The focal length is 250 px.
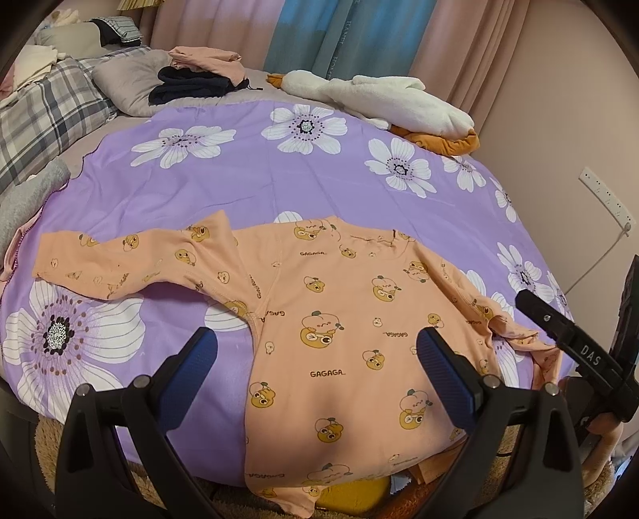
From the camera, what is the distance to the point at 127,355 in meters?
0.165

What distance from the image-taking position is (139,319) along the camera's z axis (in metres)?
0.186

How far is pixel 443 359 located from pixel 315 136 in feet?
2.106

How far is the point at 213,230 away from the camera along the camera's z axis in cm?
26.7

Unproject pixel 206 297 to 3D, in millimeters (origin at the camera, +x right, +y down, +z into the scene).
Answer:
(-120, 38, 236)

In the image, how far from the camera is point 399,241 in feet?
1.271

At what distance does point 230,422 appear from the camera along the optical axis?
0.162 m

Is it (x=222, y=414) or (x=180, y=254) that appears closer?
(x=222, y=414)

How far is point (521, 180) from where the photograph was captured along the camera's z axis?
40.38 inches

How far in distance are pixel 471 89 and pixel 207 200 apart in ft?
5.672

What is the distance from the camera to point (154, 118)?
50.1cm

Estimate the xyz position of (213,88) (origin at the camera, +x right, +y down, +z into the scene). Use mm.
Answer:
(-321, -516, 549)

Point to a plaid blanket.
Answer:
[44,116]

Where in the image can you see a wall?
(579,120)

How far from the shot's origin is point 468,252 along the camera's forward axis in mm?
460

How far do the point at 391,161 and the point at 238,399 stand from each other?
27.03 inches

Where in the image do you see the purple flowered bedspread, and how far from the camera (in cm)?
(240,176), 41.3 cm

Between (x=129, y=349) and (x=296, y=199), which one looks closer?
(x=129, y=349)

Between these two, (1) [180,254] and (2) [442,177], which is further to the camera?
(2) [442,177]

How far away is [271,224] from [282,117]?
42.9 cm
